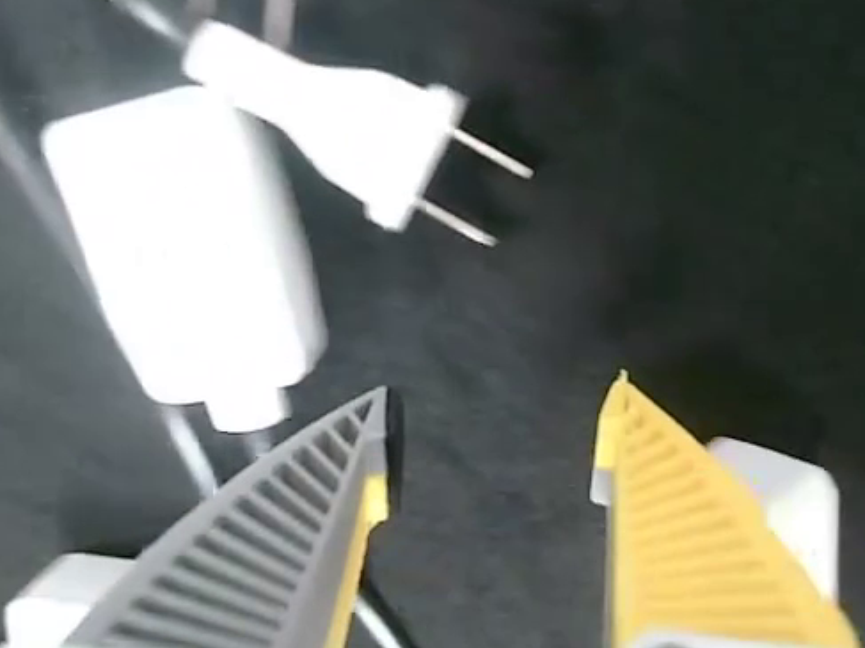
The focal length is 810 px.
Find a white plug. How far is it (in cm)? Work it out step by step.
Pixel: (373, 132)
Edges: (318, 171), (393, 76)
Span in the image = √((393 − 318)² + (171 − 76)²) = 121 px
Actual span ≈ 2.0 cm
Depth = focal length × actual span / span in the image = 810 × 2.0 / 121 = 13.4 cm
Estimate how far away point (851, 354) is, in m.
0.138
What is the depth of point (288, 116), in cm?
12.9
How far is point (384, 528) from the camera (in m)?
0.162
